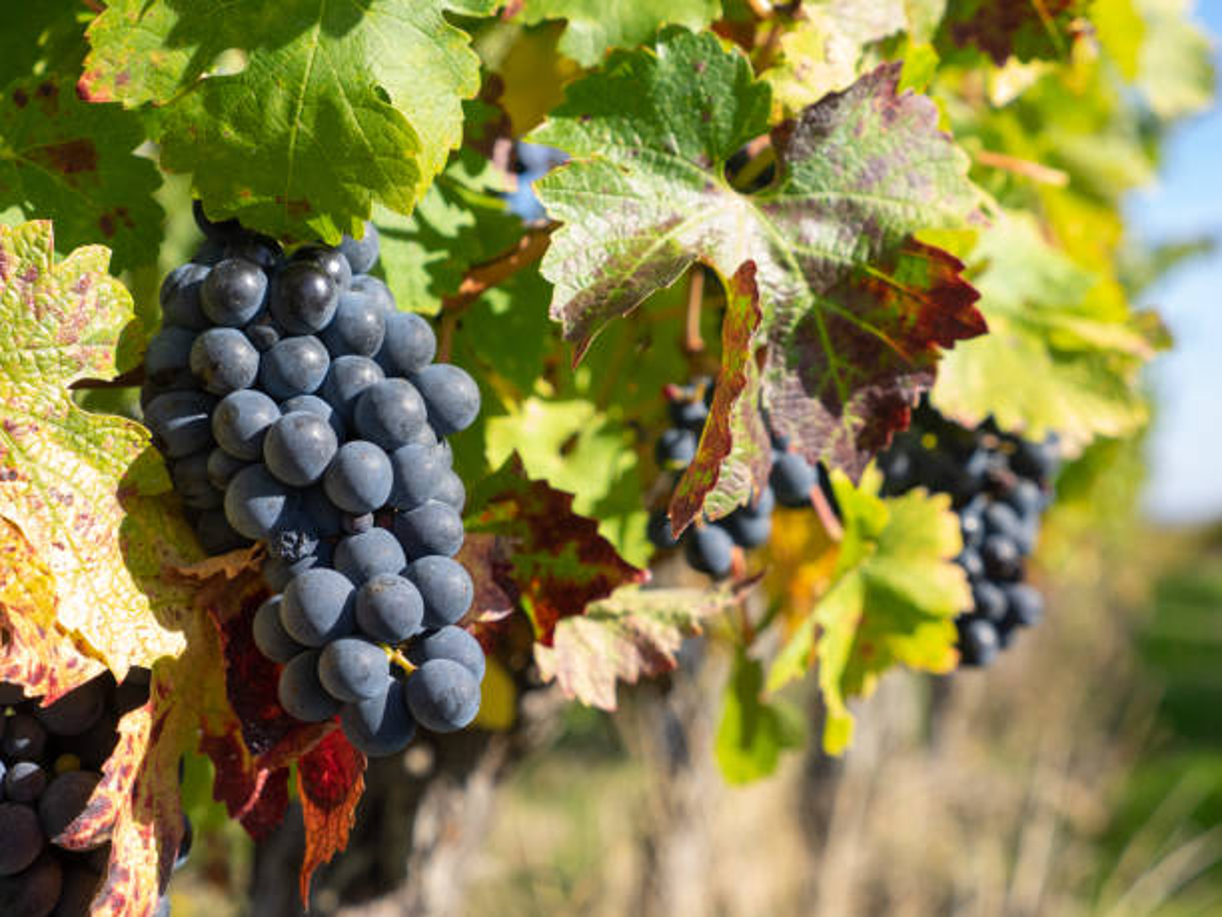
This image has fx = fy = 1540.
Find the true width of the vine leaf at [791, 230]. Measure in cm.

Around 10.8 cm across.

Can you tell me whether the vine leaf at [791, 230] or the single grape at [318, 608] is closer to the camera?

Closer: the single grape

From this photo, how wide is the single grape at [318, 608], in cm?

1.6 cm, roughly.

